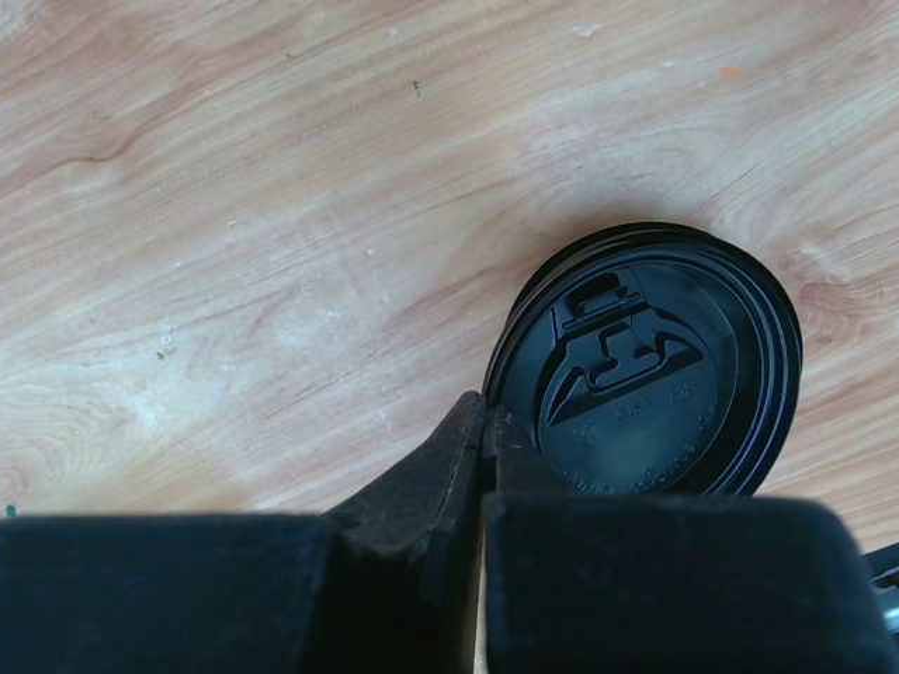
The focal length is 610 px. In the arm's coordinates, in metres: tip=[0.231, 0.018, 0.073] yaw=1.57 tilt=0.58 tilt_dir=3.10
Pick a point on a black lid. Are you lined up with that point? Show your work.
Black lid: pixel (646, 364)
Going straight down, the gripper lands at: (490, 333)
Gap right in the picture ≈ 0.044 m
Gap up in the picture ≈ 0.002 m
Picture right, in the arm's axes = (cos(yaw), sin(yaw)) = (cos(1.57), sin(1.57)) = (0.001, 1.000)
Picture up, in the arm's axes = (-sin(yaw), cos(yaw)) = (-1.000, 0.001)
Move = gap right × picture right + gap up × picture up = 0.044 × (0.001, 1.000) + 0.002 × (-1.000, 0.001) = (-0.002, 0.044) m
Target = tip + move = (0.231, 0.018) + (-0.002, 0.044) = (0.229, 0.062) m
Distance to move = √((-0.002)² + 0.044²) = 0.044 m
Lined up (within 0.02 m)? 0.044 ≥ 0.02, so no
